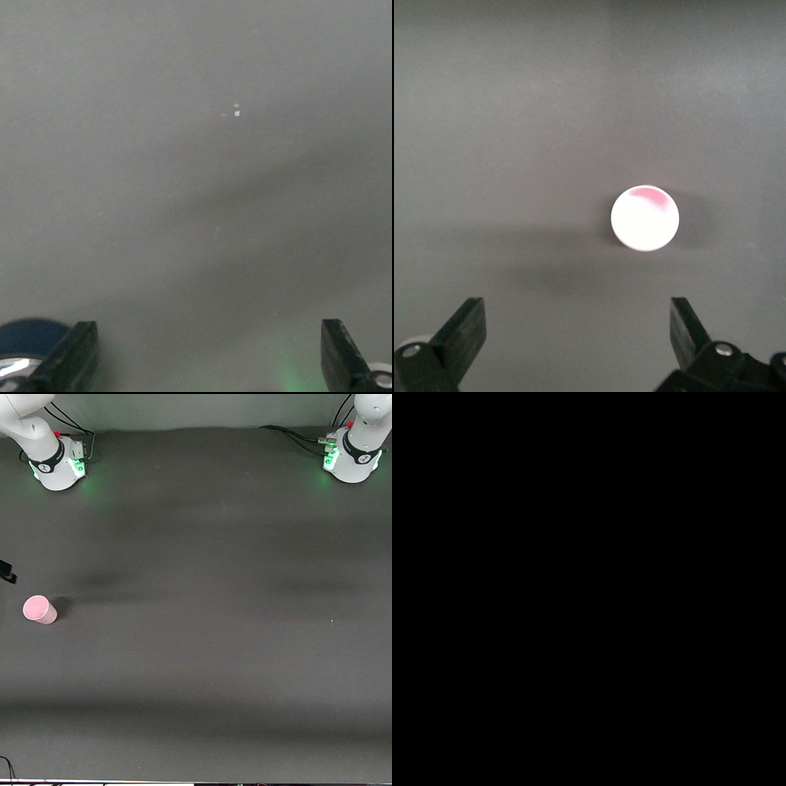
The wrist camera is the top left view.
Prompt: Checking: how far is the blue pot at [15, 340] from my camera right now?
Response: around 51.8 centimetres

Prompt: Checking: how far is the point at [321, 114] from my camera right now?
Response: around 53.0 centimetres

Prompt: Checking: how far is the point at [293, 301] from my camera right now?
Response: around 61.9 centimetres

Prompt: Checking: how far is the point at [6, 10] from my camera right now?
Response: around 44.4 centimetres

